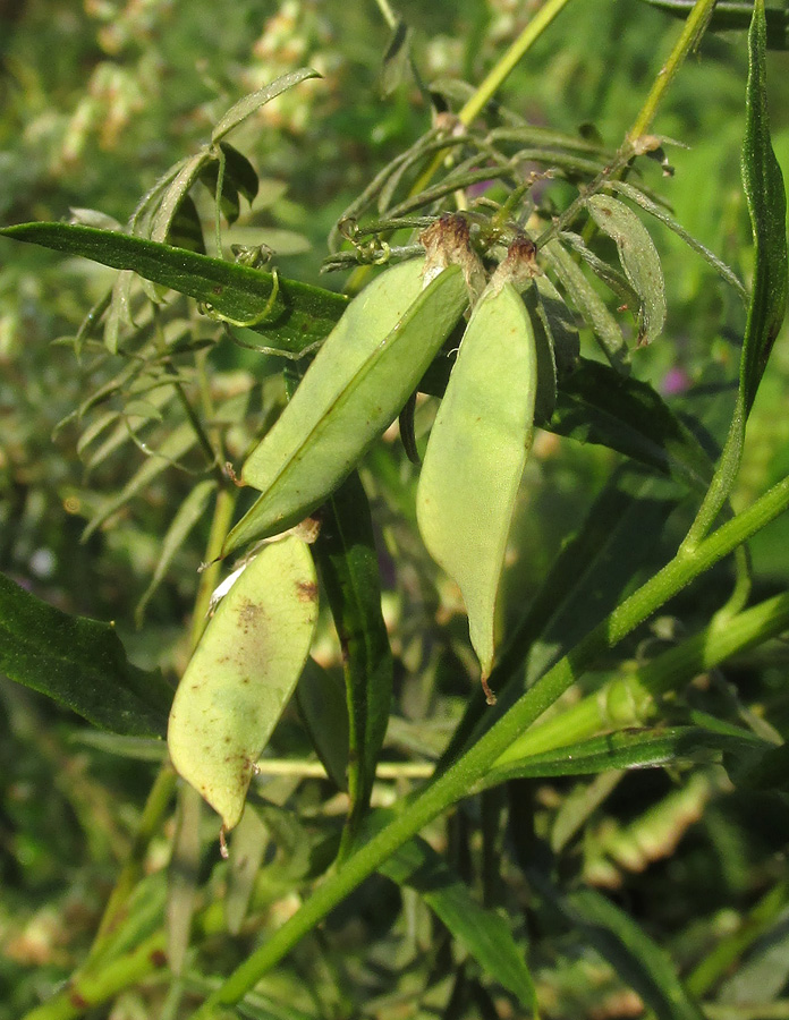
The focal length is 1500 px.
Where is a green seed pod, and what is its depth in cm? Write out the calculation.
Position in the image: (481, 456)
Edges: (488, 697), (505, 282)
Size in pixels = sqrt((505 - 488)^2 + (697 - 282)^2) = 415 px
Real size: about 2.7 cm
Depth = focal length * real size / size in pixels = 1500 * 2.7 / 415 = 9.8 cm
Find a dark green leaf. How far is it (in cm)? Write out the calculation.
Position in the image: (358, 631)
Edges: (348, 478), (351, 835)
Size in pixels = sqrt((351 - 348)^2 + (835 - 478)^2) = 357 px
Real size: about 2.7 cm
Depth = focal length * real size / size in pixels = 1500 * 2.7 / 357 = 11.3 cm
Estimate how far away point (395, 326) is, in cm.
9.7
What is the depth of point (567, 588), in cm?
14.2
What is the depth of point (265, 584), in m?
0.108
